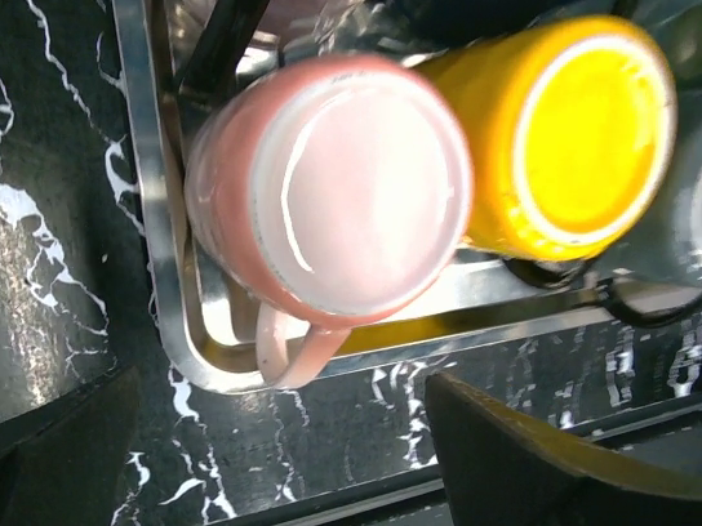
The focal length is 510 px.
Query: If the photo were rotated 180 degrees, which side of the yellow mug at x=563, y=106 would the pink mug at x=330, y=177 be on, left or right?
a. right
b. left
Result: a
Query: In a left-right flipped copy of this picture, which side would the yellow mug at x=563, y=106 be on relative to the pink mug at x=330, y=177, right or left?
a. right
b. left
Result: b
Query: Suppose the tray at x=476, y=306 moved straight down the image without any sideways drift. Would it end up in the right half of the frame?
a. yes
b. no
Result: a
